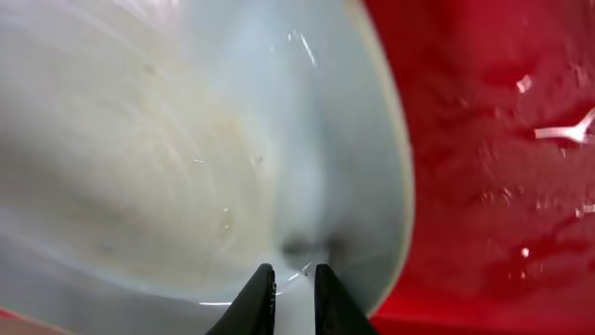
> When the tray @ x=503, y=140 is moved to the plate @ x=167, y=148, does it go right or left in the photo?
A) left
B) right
A
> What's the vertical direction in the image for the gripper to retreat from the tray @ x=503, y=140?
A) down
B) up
A
